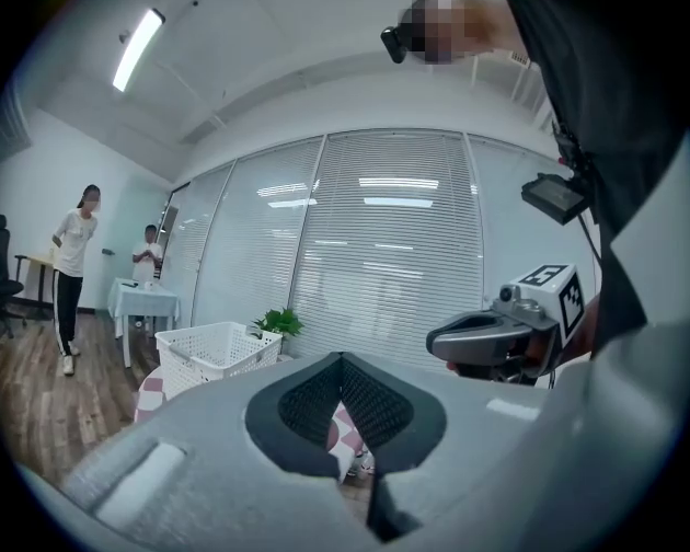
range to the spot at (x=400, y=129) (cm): 99
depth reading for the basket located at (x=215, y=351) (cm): 50
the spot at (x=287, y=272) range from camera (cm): 102
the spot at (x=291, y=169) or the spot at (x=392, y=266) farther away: spot at (x=291, y=169)
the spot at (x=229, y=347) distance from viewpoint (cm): 57
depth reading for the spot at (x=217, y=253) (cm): 125
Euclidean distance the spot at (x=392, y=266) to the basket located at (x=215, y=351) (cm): 91
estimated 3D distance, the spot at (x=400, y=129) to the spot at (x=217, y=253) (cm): 184
